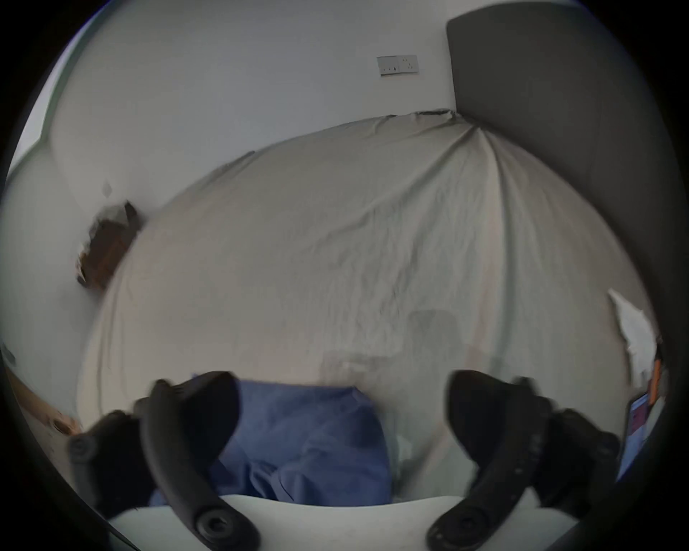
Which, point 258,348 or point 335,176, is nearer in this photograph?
point 258,348

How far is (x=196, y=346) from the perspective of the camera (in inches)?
9.08

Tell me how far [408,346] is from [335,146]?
50.5 cm

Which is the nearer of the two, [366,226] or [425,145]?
[366,226]

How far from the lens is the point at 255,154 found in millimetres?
677

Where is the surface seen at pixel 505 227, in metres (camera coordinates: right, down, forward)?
(0.200, -0.060, 0.199)

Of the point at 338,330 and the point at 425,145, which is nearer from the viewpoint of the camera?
the point at 338,330

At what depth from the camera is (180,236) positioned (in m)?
0.468

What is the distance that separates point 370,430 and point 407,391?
1.70 inches

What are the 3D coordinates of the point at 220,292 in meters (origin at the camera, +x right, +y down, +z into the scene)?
(-0.188, 0.025, 0.273)

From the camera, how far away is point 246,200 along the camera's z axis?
16.69 inches

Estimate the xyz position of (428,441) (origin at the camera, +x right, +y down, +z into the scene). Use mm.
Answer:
(65, 128, 115)

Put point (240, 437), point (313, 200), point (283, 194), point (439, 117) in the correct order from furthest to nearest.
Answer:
point (439, 117), point (283, 194), point (313, 200), point (240, 437)

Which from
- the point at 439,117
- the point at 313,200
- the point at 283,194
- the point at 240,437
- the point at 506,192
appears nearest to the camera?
the point at 240,437

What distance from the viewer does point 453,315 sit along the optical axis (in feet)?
0.551

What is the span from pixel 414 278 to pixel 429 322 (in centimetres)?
4.9

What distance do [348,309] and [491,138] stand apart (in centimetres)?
52.9

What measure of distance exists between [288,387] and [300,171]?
1.416ft

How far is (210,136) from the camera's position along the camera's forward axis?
734 millimetres

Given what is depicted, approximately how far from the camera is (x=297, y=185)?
1.261 ft

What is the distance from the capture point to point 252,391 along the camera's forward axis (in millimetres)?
177

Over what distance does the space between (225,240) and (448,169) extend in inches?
16.98

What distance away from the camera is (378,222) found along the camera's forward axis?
259mm
